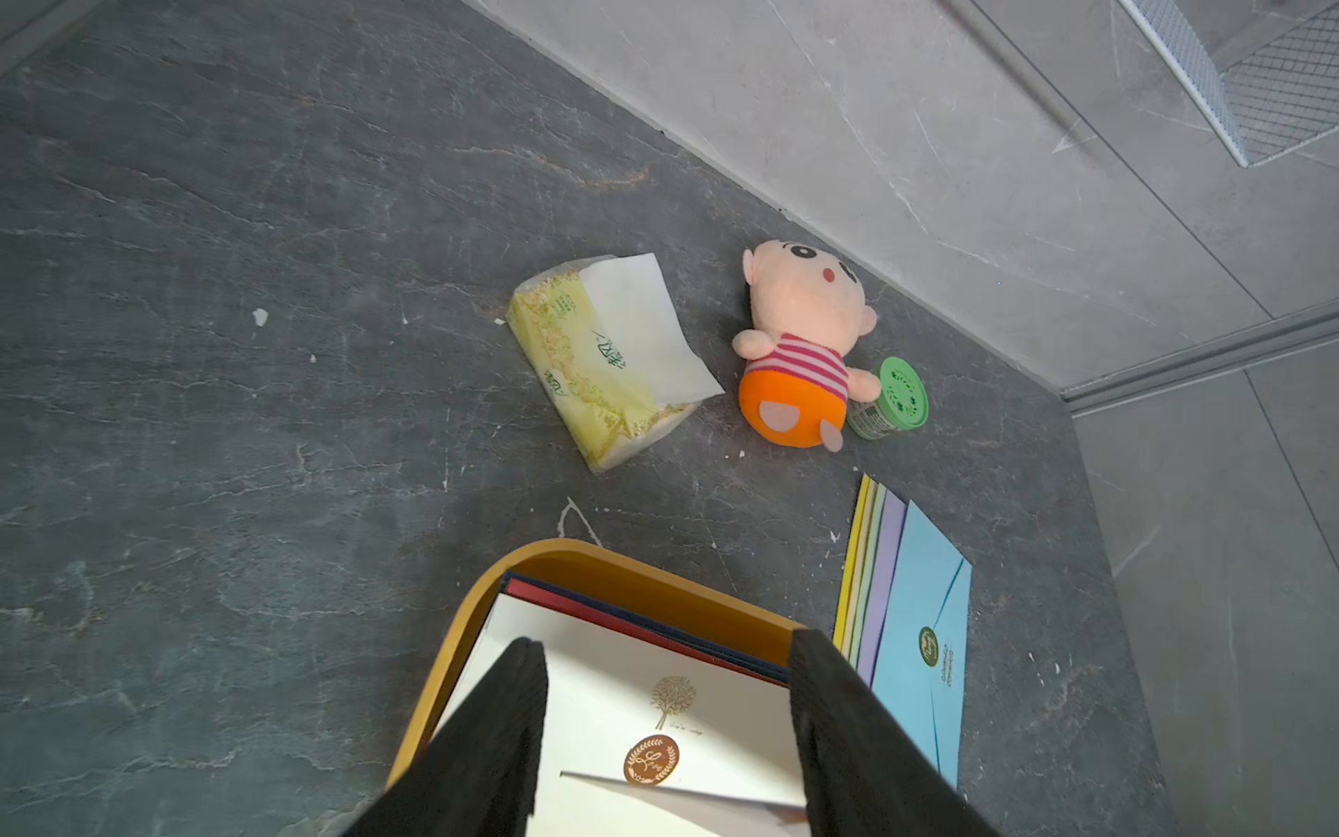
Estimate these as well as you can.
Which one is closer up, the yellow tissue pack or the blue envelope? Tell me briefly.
Closer: the yellow tissue pack

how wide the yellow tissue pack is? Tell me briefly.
Around 11.3 centimeters, I'd say.

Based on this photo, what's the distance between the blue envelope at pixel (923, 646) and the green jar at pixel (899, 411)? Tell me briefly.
Roughly 19.9 centimeters in a straight line.

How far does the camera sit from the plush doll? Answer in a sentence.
That's 38.4 centimeters.

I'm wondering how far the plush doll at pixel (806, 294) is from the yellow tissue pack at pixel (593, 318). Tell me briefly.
Estimated: 17.9 centimeters.

